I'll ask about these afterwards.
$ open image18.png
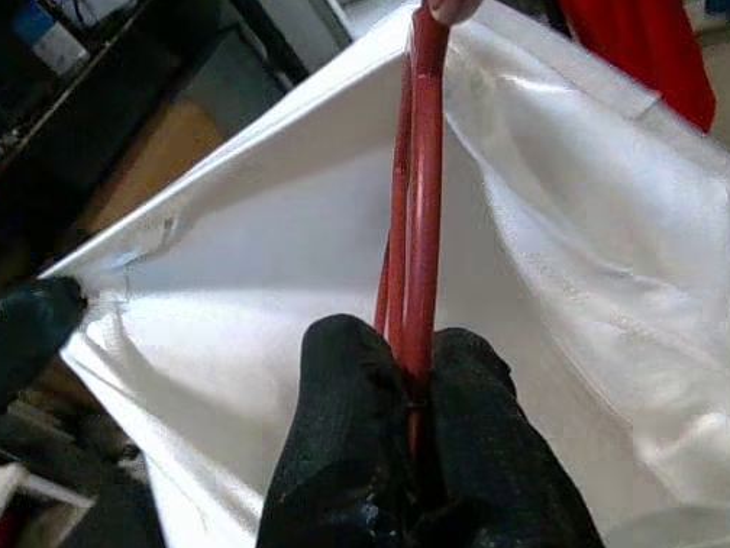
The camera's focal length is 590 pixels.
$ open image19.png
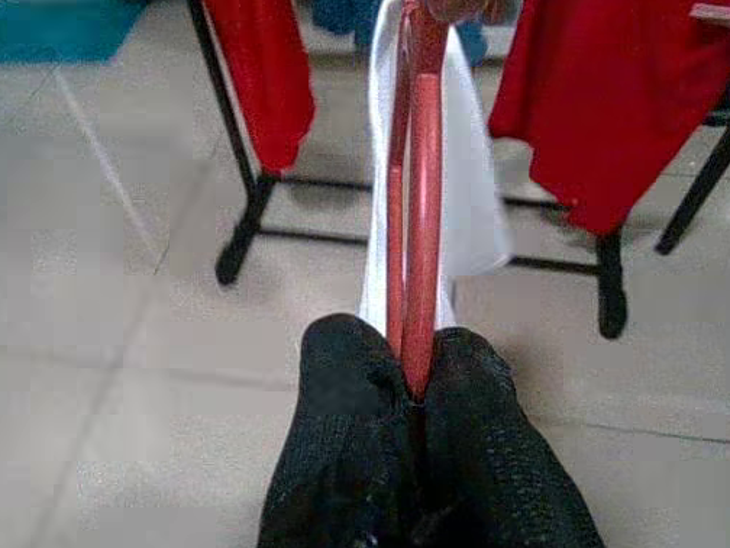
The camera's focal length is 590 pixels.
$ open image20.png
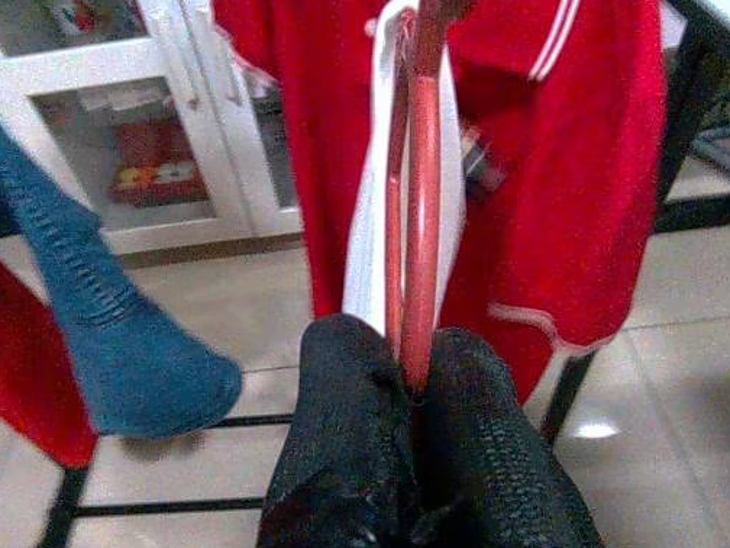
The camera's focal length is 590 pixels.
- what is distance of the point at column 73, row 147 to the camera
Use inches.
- 41.3 inches
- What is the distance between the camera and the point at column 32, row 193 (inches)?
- 13.4 inches
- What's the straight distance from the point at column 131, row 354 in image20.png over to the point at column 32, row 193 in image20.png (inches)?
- 4.7 inches
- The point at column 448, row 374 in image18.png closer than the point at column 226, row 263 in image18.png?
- yes
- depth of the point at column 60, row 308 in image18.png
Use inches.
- 8.0 inches
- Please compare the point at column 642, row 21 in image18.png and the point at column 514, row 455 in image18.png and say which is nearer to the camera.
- the point at column 514, row 455 in image18.png
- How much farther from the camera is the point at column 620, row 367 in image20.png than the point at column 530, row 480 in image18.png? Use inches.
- 35.3 inches
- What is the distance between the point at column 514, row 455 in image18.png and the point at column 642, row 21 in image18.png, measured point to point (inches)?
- 30.6 inches
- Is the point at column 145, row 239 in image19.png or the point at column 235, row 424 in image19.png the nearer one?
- the point at column 235, row 424 in image19.png
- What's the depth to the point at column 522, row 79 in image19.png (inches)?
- 32.6 inches
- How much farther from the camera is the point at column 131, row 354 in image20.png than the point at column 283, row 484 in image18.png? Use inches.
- 13.2 inches
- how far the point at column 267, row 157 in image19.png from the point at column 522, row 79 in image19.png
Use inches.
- 15.1 inches
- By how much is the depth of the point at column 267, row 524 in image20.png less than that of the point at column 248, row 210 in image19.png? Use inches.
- 40.1 inches
